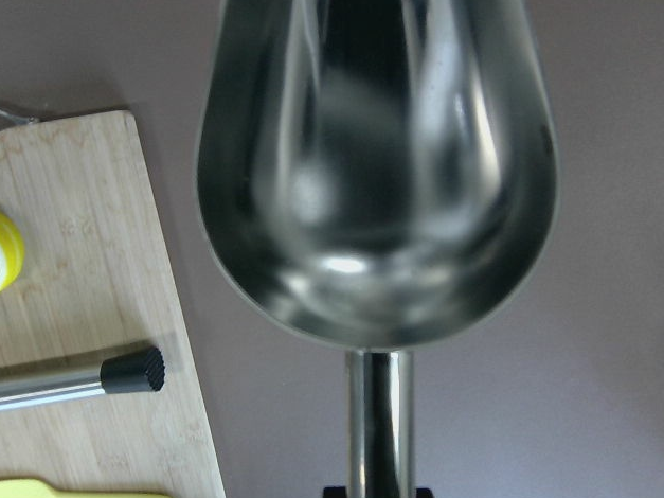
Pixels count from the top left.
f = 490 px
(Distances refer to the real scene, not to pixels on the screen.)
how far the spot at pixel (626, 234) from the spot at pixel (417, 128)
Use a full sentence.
The segment joining the spot at pixel (626, 234) and the spot at pixel (417, 128) has a length of 313 mm.
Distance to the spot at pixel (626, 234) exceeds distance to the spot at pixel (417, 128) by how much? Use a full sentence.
Compared with the spot at pixel (417, 128), the spot at pixel (626, 234) is farther from the lens by 240 mm.
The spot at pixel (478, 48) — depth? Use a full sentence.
In this image, the depth of the spot at pixel (478, 48) is roughly 140 mm.
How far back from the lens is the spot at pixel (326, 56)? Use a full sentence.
The estimated depth of the spot at pixel (326, 56) from the camera is 131 mm.
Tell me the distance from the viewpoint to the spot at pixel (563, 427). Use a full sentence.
From the lens, the spot at pixel (563, 427) is about 403 mm away.
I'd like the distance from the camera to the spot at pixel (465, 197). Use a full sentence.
The image puts the spot at pixel (465, 197) at a depth of 127 mm.
